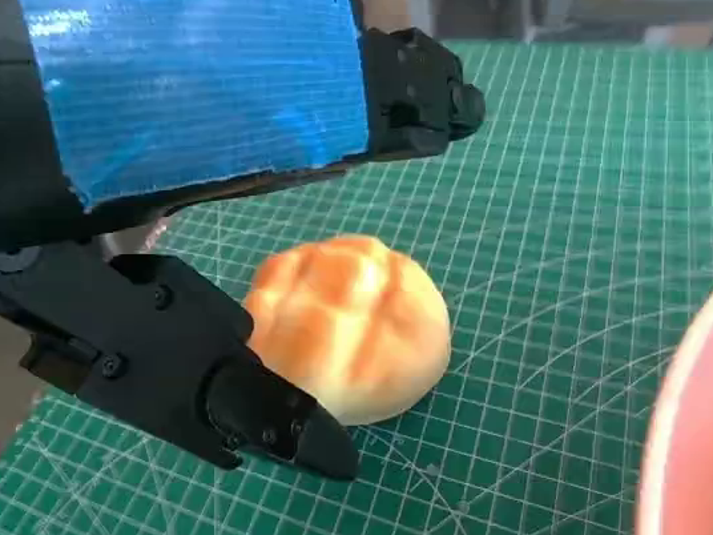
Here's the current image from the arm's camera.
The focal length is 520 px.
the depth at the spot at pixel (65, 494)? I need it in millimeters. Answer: Approx. 208 millimeters.
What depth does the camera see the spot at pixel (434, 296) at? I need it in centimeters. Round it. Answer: Approx. 18 centimeters.
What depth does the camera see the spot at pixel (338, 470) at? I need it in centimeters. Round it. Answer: Approx. 11 centimeters.
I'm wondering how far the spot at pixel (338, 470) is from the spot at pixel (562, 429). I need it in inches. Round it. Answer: Approx. 4 inches.
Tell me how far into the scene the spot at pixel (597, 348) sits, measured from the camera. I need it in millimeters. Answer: Approx. 200 millimeters.
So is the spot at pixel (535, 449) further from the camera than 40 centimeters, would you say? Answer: No.
